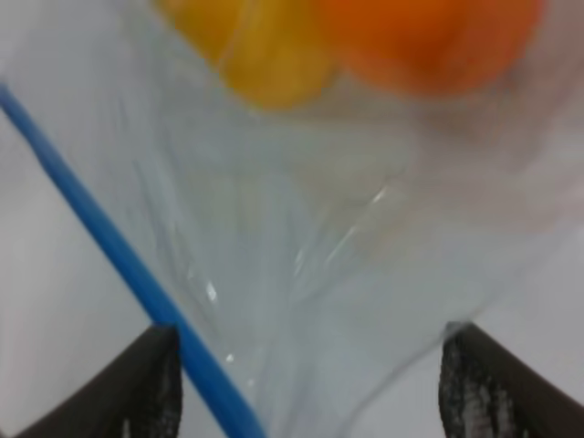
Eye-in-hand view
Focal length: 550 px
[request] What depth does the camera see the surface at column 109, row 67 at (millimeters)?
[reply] 365 mm
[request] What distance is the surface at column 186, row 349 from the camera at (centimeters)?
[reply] 30.1 cm
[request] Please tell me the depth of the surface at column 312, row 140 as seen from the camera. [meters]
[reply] 0.263 m
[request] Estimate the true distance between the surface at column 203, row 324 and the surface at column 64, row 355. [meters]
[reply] 0.129 m
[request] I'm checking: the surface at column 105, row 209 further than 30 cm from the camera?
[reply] yep
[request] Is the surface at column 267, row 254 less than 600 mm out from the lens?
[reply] yep
